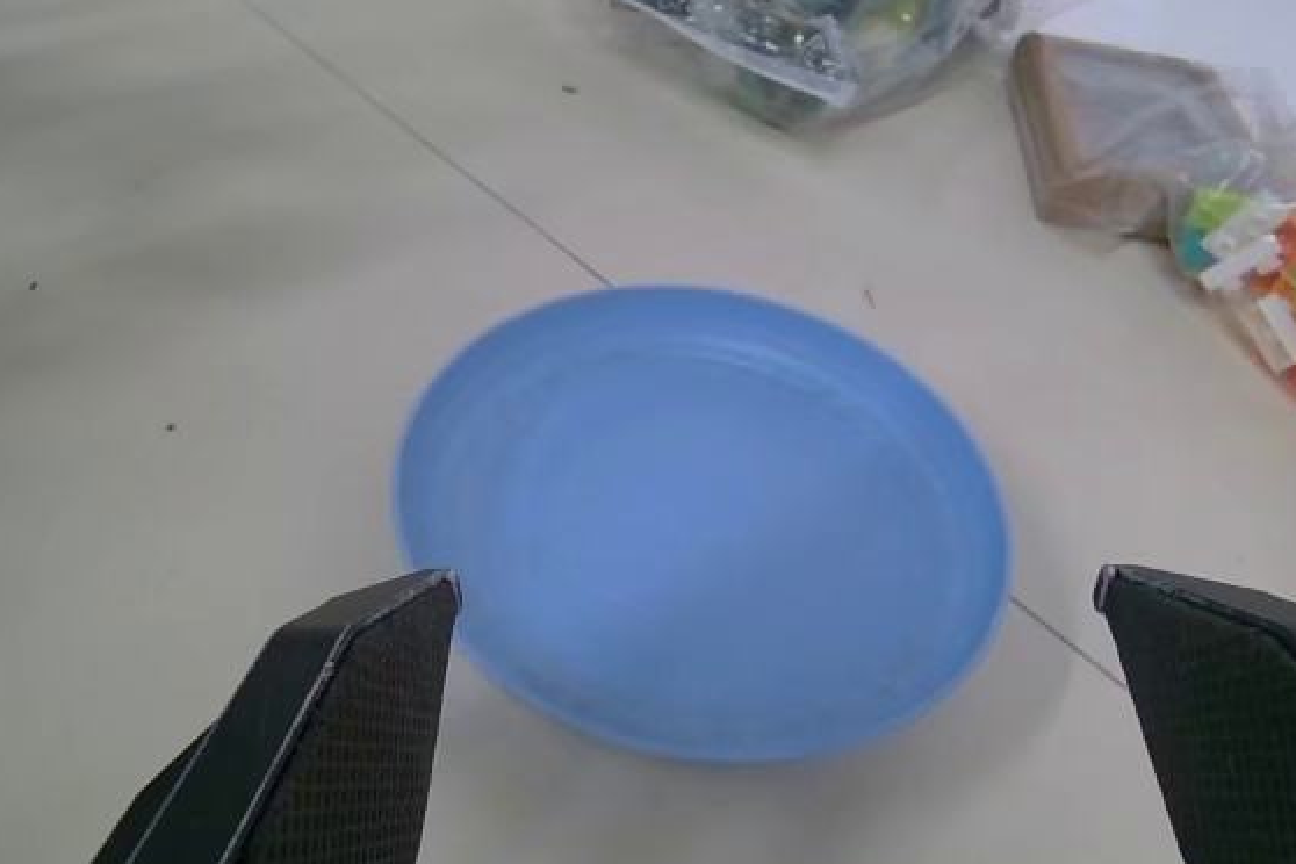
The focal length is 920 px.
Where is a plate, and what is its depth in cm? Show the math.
Position in the image: (718, 528)
Edge pixels: (398, 524), (1006, 524)
Size in the image = 1006 - 398 = 608 px
Actual size ≈ 20.0 cm
Depth = focal length × actual size / size in the image = 920 × 20.0 / 608 = 30.3 cm
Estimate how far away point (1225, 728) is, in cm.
8.0
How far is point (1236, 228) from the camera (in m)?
0.47
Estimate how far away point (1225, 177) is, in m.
0.50
